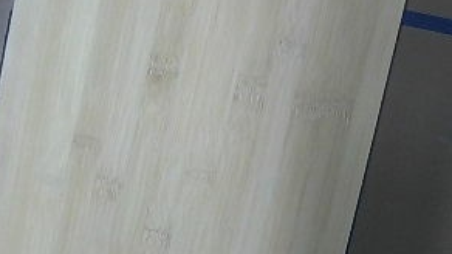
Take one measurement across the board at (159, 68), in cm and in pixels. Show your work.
Actual span ~ 24.1 cm
Endpoints: (9, 36), (376, 116)
Apparent span = sqrt((376 - 9)**2 + (116 - 36)**2) = 376 px
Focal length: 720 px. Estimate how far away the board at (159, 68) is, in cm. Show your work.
Distance from the camera = focal length * actual span / apparent span = 720 * 24.1 / 376 = 46.1 cm
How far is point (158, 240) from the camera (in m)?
0.469
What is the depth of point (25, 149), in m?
0.466
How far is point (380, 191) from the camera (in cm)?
47.5
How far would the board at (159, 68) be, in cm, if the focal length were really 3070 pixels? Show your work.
Distance from the camera = focal length * actual span / apparent span = 3070 * 24.1 / 376 = 196.8 cm
